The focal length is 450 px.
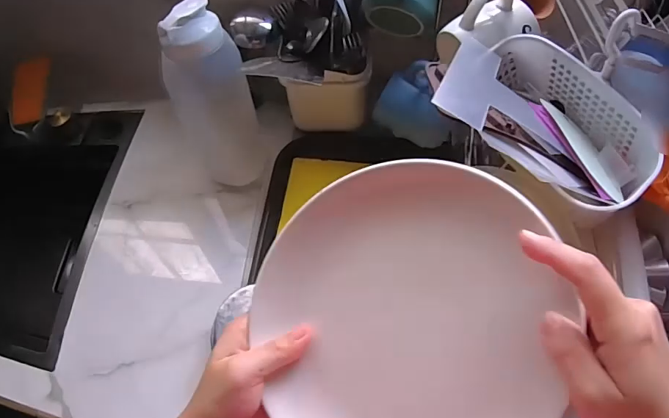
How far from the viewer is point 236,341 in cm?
27.8

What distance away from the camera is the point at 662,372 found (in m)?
0.16

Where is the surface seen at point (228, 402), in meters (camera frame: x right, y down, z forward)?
(-0.064, 0.118, 0.252)

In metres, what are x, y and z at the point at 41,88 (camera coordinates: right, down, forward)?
(-0.503, -0.218, 0.643)

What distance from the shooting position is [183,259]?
56.9 centimetres

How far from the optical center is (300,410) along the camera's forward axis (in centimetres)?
26.0

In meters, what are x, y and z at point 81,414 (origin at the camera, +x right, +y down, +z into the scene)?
(-0.316, 0.255, 0.458)

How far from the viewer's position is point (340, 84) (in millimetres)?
565

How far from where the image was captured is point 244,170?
604 millimetres

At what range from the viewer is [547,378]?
0.21 meters

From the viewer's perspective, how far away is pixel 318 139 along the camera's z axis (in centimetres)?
67.1

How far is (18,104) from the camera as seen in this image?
2.134 ft
